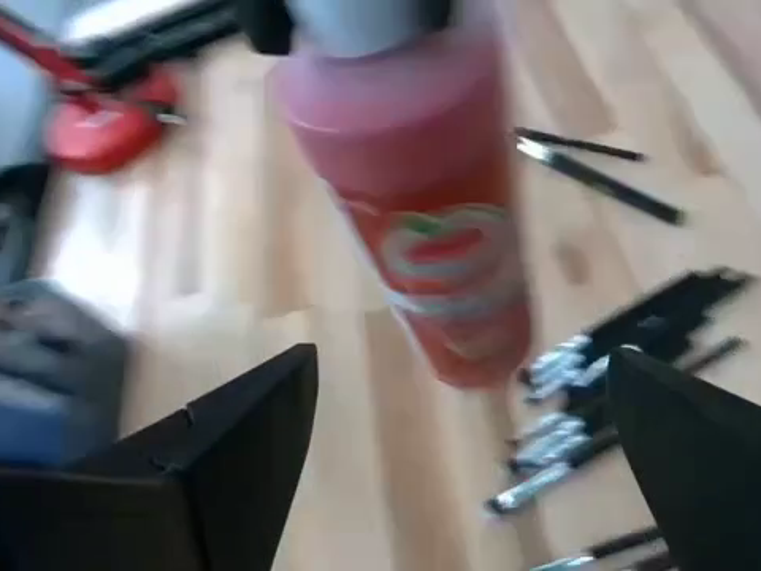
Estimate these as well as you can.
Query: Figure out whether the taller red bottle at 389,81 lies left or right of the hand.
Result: Left
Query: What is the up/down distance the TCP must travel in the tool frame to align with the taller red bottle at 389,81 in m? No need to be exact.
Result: Up 0.06 m
